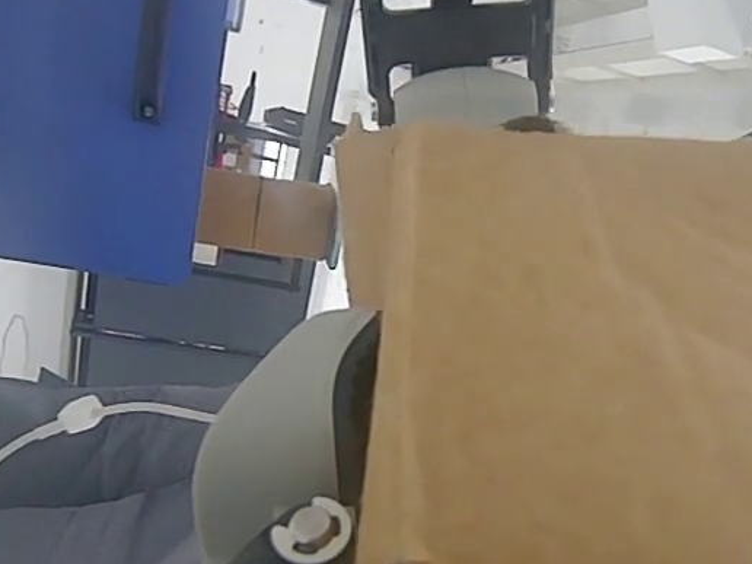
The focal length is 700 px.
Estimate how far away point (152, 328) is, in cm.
417.9
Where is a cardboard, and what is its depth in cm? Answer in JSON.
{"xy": [283, 217], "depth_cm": 77.1}
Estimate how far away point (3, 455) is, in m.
0.913
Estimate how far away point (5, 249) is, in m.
0.562
